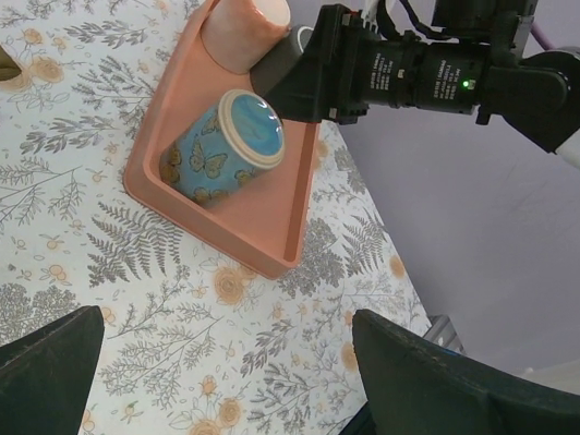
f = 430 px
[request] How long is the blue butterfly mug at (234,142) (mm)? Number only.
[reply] 125
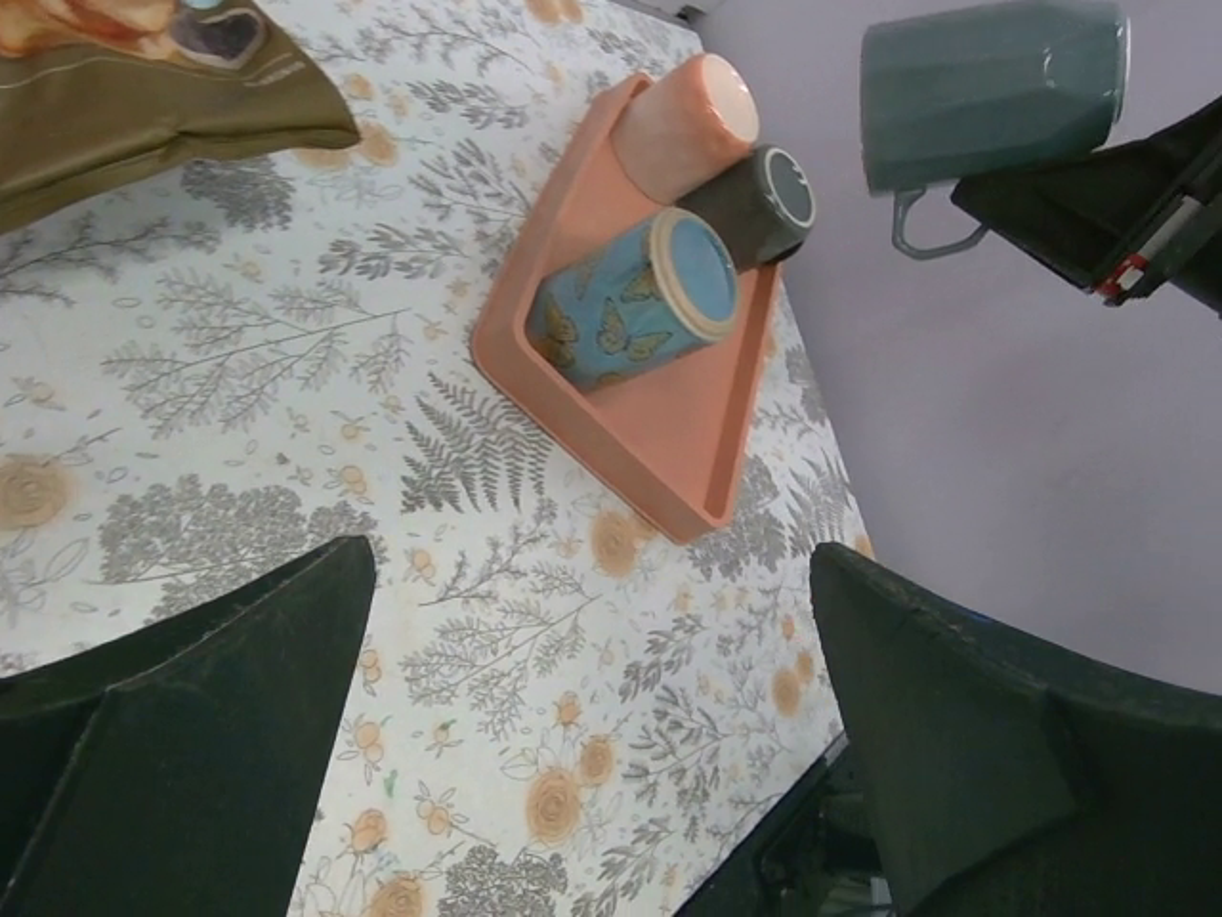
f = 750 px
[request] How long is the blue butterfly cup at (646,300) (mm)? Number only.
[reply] 128
